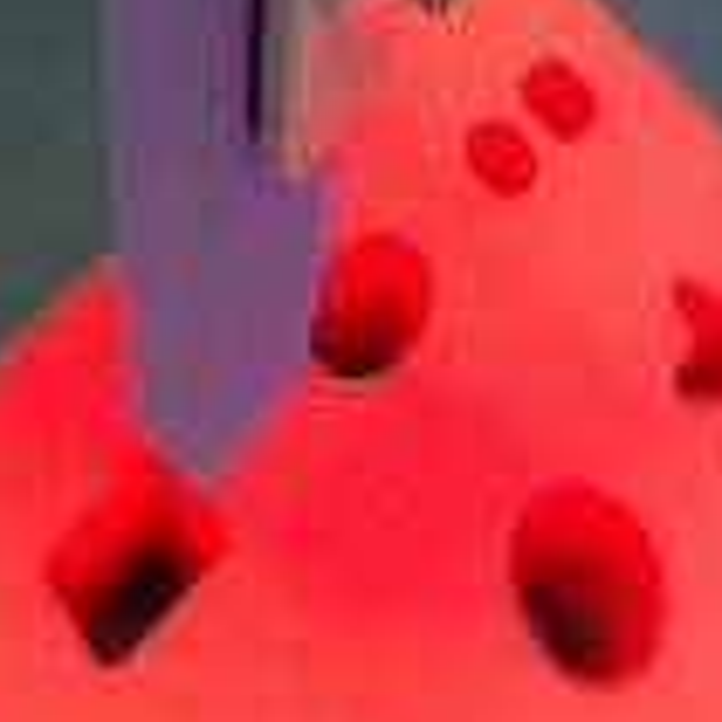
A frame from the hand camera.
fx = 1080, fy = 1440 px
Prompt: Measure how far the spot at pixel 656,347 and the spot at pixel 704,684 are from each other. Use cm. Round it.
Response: about 6 cm

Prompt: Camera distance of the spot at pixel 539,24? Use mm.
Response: about 314 mm

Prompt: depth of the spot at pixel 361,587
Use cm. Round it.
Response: about 24 cm

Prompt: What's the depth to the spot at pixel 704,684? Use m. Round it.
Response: about 0.25 m

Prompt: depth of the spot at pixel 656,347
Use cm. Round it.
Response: about 28 cm

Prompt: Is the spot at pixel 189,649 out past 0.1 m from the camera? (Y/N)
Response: Y

